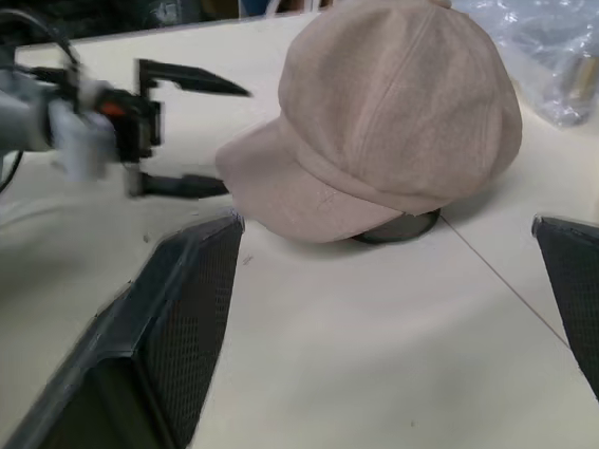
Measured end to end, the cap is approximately 25 centimetres.
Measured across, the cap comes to 16 centimetres.
